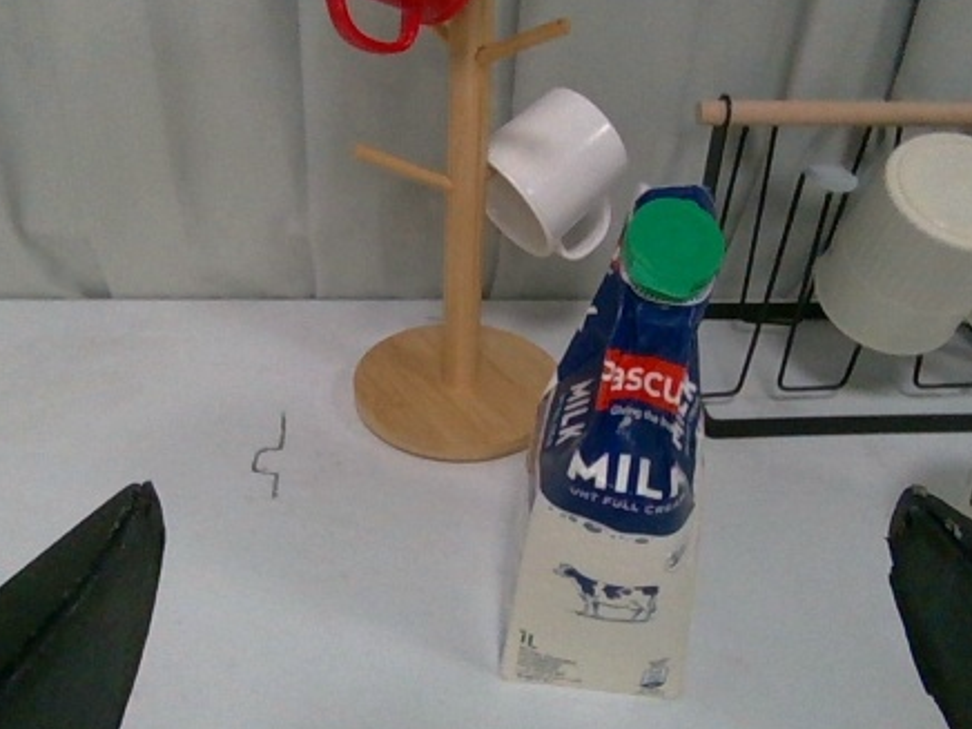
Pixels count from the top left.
Which way must the camera pan, left or right, for the green cap at (x=674, y=246) to arrive at the middle of the frame?
Answer: Right.
Scanning the photo from its right edge to its left, does the centre come before or after the green cap at (x=674, y=246)?
Answer: After.
